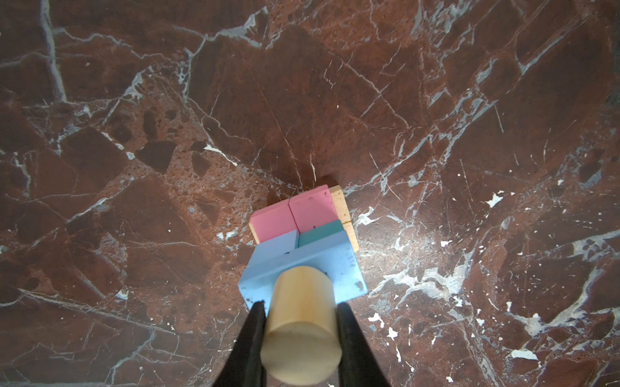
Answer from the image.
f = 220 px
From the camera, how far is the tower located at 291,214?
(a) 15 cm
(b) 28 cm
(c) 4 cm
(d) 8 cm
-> a
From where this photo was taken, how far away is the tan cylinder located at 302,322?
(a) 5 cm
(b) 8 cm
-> b
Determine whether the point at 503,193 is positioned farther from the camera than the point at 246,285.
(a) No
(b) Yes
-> b
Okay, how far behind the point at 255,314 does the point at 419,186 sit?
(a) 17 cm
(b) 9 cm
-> b
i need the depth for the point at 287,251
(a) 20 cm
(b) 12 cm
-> b
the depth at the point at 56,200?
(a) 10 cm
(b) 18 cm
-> b
